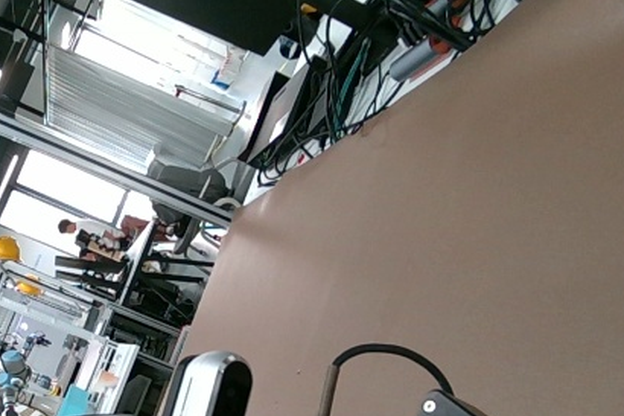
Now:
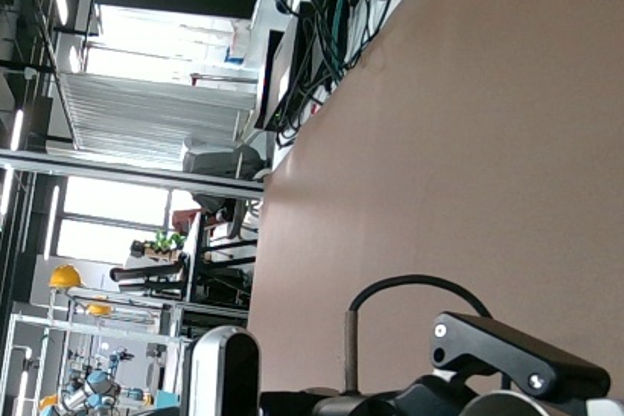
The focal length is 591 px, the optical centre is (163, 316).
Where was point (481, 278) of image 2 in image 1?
[442, 366]
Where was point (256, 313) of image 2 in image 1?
[195, 335]
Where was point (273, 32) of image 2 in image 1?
[278, 75]
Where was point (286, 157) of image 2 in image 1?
[263, 196]
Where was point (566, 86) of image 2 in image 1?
[562, 216]
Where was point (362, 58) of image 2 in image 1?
[364, 128]
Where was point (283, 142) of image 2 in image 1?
[264, 181]
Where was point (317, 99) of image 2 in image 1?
[307, 151]
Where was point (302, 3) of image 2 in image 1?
[315, 57]
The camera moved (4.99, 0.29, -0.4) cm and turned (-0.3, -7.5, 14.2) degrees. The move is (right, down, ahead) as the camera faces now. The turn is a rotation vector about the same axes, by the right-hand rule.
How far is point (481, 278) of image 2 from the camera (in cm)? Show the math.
In image 1: (442, 366)
Lens distortion: small
Corrected for the turn = (442, 366) rotated by (0.3, 7.5, -14.2) degrees = (546, 281)
Parallax in x = 546 - 481 = 65 px
Pixels from centre = 546 - 163 = 383 px
Depth = (focal length * move right - pixels from centre * move ahead) / parallax = (591 * 4.99 - 383 * (-0.4)) / 65 = (2949.09 - (-153.2)) / 65 = 3102.29 / 65 = 47.7 cm
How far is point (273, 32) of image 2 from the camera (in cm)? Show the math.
In image 1: (278, 75)
Lens distortion: small
Corrected for the turn = (278, 75) rotated by (0.3, 7.5, -14.2) degrees = (294, 33)
Parallax in x = 294 - 273 = 21 px
Pixels from centre = 294 - 163 = 131 px
Depth = (focal length * move right - pixels from centre * move ahead) / parallax = (591 * 4.99 - 131 * (-0.4)) / 21 = (2949.09 - (-52.4)) / 21 = 3001.49 / 21 = 142.9 cm
